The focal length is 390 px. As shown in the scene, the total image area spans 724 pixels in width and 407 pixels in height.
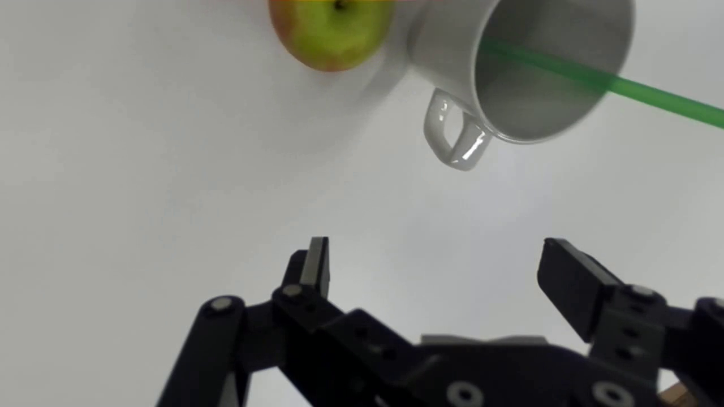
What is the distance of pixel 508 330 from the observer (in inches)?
17.31

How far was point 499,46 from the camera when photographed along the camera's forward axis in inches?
9.42

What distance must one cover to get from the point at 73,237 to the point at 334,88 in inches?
8.21

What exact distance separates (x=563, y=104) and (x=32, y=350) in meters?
0.41

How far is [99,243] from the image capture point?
0.902 feet

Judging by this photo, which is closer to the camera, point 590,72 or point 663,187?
point 590,72

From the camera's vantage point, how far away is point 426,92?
0.29 metres

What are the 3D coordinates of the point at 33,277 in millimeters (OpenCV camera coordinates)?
(-228, 53, 274)

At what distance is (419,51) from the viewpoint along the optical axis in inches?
9.62

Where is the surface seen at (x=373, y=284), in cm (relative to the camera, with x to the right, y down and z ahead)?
(1.6, 7.6, 35.8)

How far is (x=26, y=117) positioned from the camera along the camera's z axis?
23.0cm

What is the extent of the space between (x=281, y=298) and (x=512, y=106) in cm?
18.1

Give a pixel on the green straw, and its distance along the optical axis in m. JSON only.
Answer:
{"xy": [661, 99], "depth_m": 0.168}

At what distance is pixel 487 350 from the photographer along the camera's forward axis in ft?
0.28

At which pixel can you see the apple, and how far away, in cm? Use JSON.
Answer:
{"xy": [333, 36], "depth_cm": 19.4}

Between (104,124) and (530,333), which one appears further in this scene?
(530,333)

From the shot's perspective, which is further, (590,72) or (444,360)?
(590,72)

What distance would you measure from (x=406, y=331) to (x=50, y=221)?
0.32m

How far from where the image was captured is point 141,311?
1.014ft
